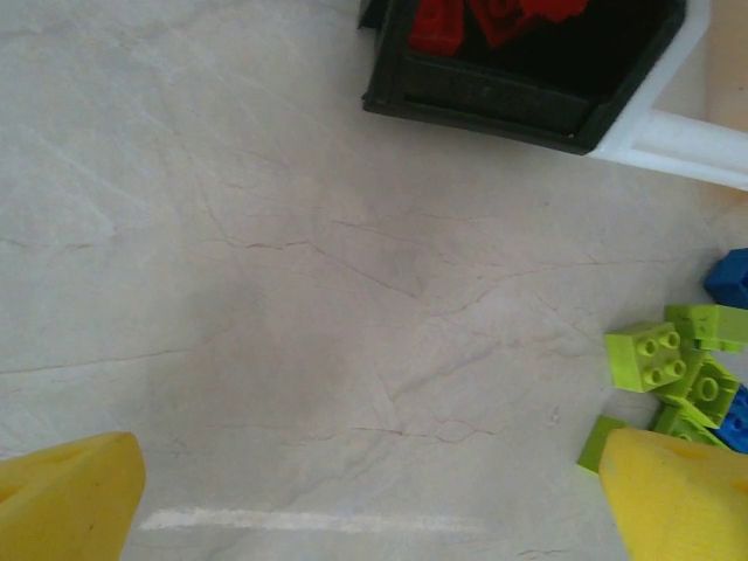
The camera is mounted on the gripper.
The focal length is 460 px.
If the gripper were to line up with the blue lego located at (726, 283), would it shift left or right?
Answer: Going by the photo, right.
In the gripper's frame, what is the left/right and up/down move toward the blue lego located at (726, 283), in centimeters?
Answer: Move 21.2 centimeters to the right and 4.6 centimeters down.
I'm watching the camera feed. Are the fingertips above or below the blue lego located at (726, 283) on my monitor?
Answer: In the camera image, the fingertips are below the blue lego located at (726, 283).
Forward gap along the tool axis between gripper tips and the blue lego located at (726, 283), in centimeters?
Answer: Looks like 17.3 centimeters.
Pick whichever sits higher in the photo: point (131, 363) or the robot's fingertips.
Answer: Point (131, 363) is higher in the photo.
